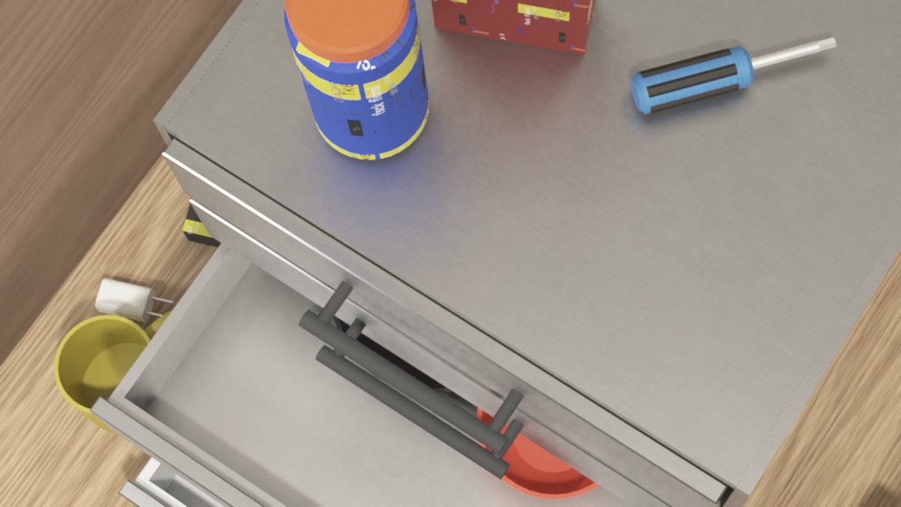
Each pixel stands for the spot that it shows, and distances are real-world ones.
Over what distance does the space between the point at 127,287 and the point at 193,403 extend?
0.721 feet

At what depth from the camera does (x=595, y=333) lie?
36.76 inches

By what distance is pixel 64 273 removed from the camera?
2.216 metres

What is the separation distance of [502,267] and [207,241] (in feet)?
1.635

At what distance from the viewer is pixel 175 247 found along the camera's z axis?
4.608 ft

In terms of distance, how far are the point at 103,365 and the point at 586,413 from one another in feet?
1.851

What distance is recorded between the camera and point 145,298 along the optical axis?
137.0 cm

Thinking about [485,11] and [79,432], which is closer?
[485,11]

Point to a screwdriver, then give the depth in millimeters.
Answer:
(707, 75), 949 millimeters

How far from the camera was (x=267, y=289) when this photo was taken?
120.6 centimetres

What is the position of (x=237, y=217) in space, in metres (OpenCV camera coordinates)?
(-0.126, -0.021, 1.020)

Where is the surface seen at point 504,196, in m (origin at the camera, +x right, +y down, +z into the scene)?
(0.030, -0.032, 0.959)

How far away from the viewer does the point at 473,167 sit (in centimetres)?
96.5

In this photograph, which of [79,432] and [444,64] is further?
[79,432]

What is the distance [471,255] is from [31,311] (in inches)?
53.92

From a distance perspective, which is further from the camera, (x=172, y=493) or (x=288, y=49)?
(x=172, y=493)

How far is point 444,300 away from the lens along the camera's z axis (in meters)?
0.943

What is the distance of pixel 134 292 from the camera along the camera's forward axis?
4.501 feet
